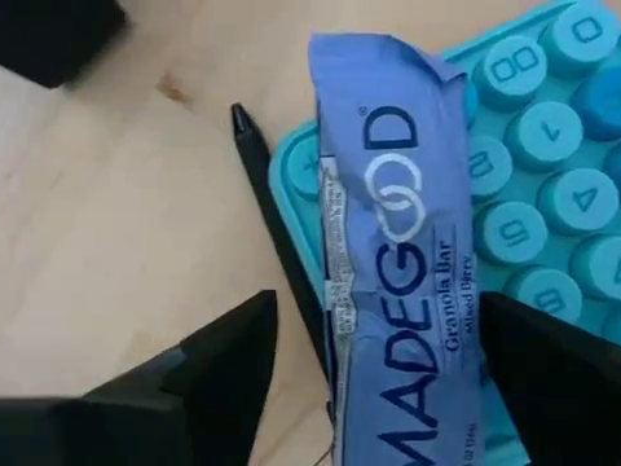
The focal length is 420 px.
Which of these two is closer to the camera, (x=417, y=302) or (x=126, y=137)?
(x=417, y=302)

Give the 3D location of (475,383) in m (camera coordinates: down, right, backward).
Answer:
(0.035, 0.039, -0.094)

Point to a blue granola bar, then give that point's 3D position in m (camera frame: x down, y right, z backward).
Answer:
(399, 221), at (-0.002, 0.020, -0.093)

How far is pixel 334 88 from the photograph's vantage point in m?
0.10

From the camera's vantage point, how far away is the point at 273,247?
14.6 centimetres

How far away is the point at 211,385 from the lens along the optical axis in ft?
0.21

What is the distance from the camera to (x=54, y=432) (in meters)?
0.04

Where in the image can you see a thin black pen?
(265, 194)

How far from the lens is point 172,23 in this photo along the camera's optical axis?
15.8 cm

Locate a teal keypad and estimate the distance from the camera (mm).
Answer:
(586,194), 101 mm

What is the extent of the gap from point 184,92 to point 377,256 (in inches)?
4.06

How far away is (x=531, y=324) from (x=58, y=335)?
0.16 m

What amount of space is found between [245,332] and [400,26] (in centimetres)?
11.6

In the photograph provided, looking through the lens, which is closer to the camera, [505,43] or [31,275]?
[505,43]

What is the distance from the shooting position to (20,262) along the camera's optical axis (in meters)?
0.17

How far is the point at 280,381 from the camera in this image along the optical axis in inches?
5.64

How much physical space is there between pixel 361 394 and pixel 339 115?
0.06 m

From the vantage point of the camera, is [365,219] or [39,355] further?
[39,355]

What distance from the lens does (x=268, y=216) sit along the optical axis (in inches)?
5.59

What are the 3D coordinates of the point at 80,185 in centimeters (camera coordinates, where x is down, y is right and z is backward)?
(-1.8, -8.5, -16.3)
